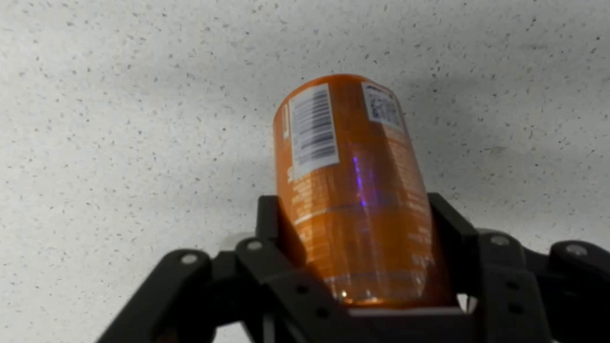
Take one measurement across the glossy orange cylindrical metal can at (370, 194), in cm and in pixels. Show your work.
Physical size ≈ 5.2 cm
Endpoints: (281, 218), (423, 181)
Size in pixels = √((423 − 281)² + (218 − 181)²) = 147 px
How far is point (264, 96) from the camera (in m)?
0.262
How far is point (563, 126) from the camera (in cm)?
28.5
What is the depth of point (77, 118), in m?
0.262
